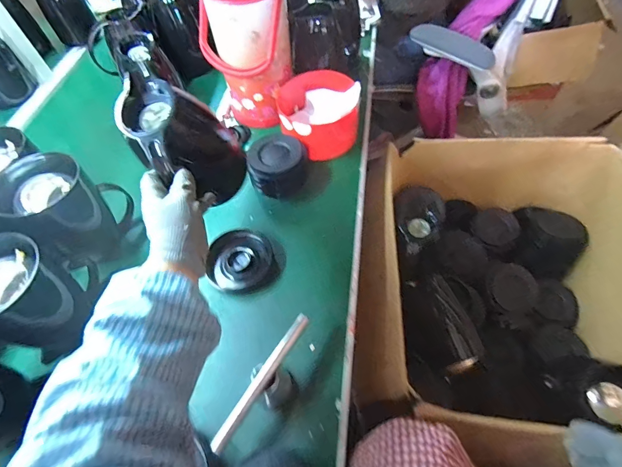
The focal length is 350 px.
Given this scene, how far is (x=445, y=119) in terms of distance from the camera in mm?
1196

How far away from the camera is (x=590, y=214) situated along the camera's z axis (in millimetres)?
864

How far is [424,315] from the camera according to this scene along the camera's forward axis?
30.96 inches

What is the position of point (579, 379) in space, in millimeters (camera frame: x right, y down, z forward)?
(505, 275, 663)

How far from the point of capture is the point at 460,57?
1059 millimetres

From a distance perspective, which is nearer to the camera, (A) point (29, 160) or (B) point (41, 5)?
(A) point (29, 160)

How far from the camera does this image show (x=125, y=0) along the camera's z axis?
2.996 ft

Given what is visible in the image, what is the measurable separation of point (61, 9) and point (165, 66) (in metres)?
0.580

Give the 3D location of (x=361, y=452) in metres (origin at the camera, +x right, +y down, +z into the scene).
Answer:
(0.066, 0.290, 0.466)

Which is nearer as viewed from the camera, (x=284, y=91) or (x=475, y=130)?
(x=284, y=91)

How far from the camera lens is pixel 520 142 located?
32.87 inches

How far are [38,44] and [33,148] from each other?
737 mm

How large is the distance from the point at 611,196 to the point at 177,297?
0.963m

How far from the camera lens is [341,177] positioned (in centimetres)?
76.3

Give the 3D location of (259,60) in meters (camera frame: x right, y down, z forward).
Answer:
(-0.102, -0.340, 0.693)

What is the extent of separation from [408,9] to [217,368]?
46.72 inches

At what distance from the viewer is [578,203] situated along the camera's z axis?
872 millimetres

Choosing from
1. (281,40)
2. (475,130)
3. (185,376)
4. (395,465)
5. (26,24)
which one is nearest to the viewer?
(185,376)

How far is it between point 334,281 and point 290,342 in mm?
152

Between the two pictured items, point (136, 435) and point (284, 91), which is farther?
point (284, 91)

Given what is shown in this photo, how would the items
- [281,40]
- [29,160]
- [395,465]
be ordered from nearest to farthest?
[395,465]
[29,160]
[281,40]

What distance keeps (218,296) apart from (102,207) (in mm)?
261

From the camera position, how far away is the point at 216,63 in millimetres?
719
